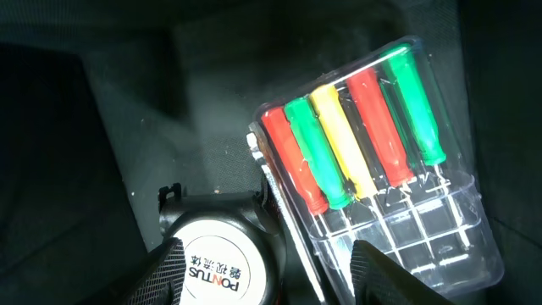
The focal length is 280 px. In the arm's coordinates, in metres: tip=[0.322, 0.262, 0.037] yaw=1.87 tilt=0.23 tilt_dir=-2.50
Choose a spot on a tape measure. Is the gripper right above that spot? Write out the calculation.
Tape measure: at (212, 263)
Spot straight below the gripper: (270, 234)
Offset right in the image ≈ -0.022 m
Offset up in the image ≈ -0.011 m
Image right, in the arm's axes = (cos(yaw), sin(yaw)) = (cos(1.87), sin(1.87)) = (-0.295, 0.956)
Image up, in the arm's axes = (-sin(yaw), cos(yaw)) = (-0.956, -0.295)
Move = offset right × image right + offset up × image up = -0.022 × (-0.295, 0.956) + (-0.011) × (-0.956, -0.295) = (0.017, -0.018) m
New position = tip + move = (0.322, 0.262) + (0.017, -0.018) = (0.339, 0.244) m
Length of the move = √(0.017² + (-0.018)²) = 0.025 m
Lined up (within 0.02 m)? 0.025 ≥ 0.02, so no
